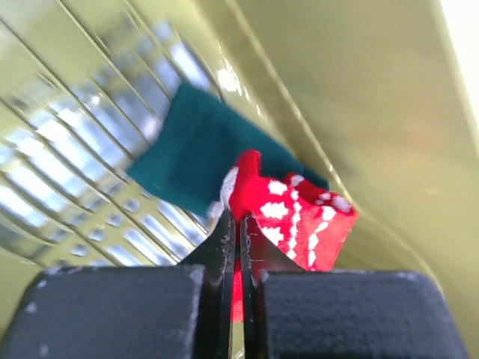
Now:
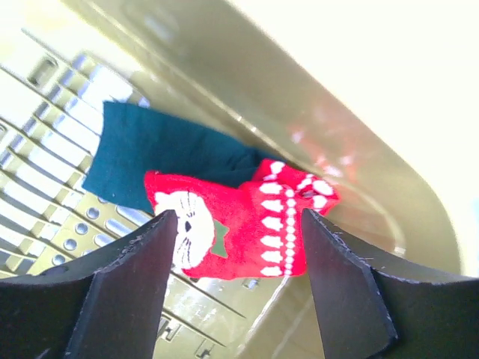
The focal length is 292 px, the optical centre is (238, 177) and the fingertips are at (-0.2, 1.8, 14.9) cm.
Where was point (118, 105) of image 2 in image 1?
[195, 91]
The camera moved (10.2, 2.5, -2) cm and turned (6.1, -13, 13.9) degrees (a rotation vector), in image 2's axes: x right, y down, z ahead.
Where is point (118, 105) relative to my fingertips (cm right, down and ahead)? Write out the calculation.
Match in image 1: (195, 91)
Lens distortion: small
Corrected for the turn = (195, 91) rotated by (-6.1, 13, -13.9) degrees = (246, 129)
Disparity in x = 246 - 118 = 128 px
Pixels from centre = 246 - 238 = 8 px
Depth = (focal length · move right - pixels from centre · move ahead) / disparity = (292 · 10.2 - 8 · (-2)) / 128 = (2978.4 - (-16)) / 128 = 2994.4 / 128 = 23.4 cm
Right of the camera = (x - centre x) · depth / focal length = (118 - 238) · 23.4 / 292 = -9.6 cm
Down from the camera = (y - centre y) · depth / focal length = (105 - 177) · 23.4 / 292 = -5.8 cm
From the fingertips = (right, down, depth) - fingertips = (-9.6, -5.8, 23.4) - (-0.2, 1.8, 14.9) = (-9.4, -7.6, 8.5) cm
Between the fingers? no
